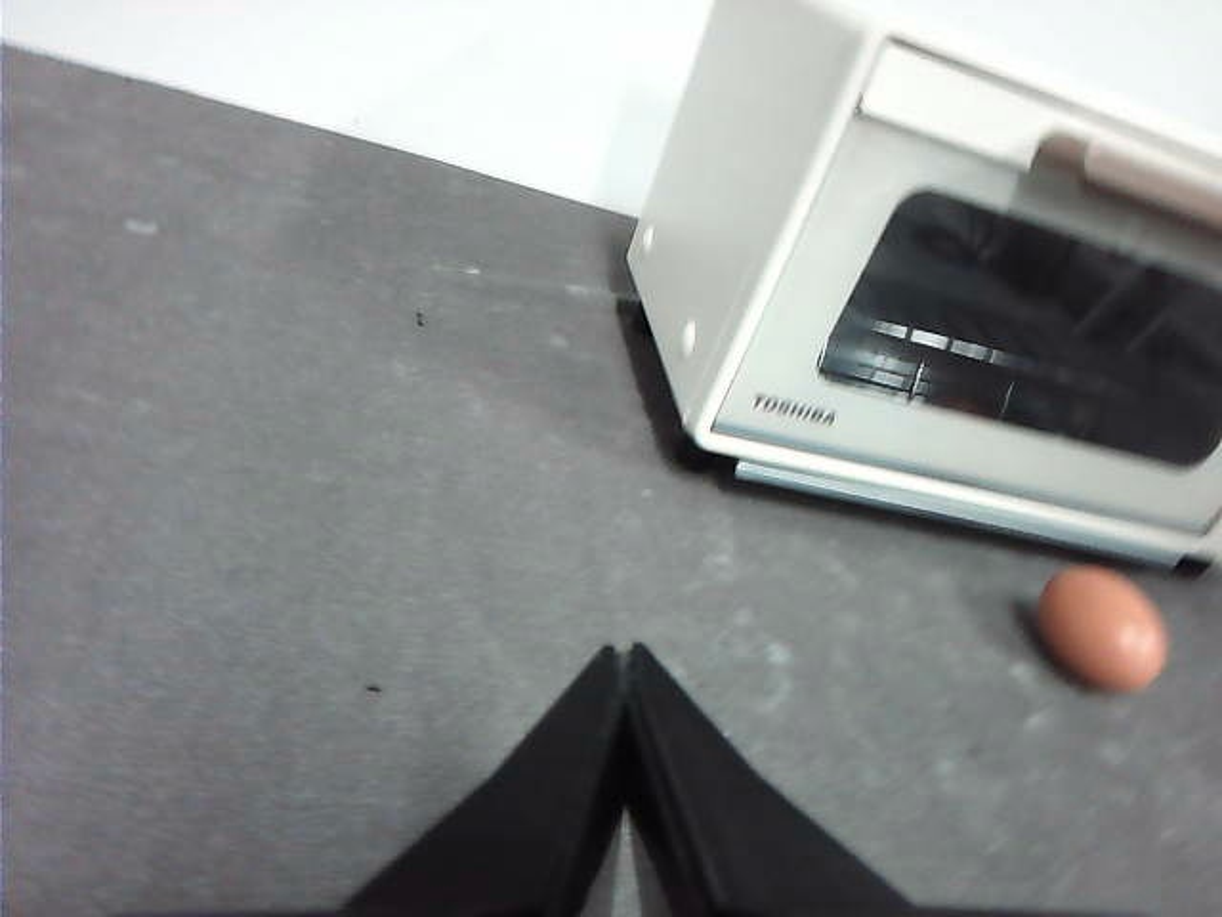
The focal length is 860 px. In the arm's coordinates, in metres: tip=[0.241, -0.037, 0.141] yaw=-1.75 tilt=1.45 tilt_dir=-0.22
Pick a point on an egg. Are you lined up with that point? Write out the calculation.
Egg: at (1102, 627)
Where the gripper would land if lowered vertically: below the image
Error right in the image ≈ 0.244 m
Error up in the image ≈ 0.204 m
Image right, in the arm's axes = (cos(yaw), sin(yaw)) = (cos(-1.75), sin(-1.75)) = (-0.178, -0.984)
Image up, in the arm's axes = (-sin(yaw), cos(yaw)) = (0.984, -0.178)
Move = error right · image right + error up · image up = 0.244 · (-0.178, -0.984) + 0.204 · (0.984, -0.178) = (0.157, -0.276) m
Target = tip + move = (0.241, -0.037) + (0.157, -0.276) = (0.398, -0.313) m
Distance to move = √(0.157² + (-0.276)²) = 0.318 m
Lined up (within 0.02 m)? 0.318 ≥ 0.02, so no
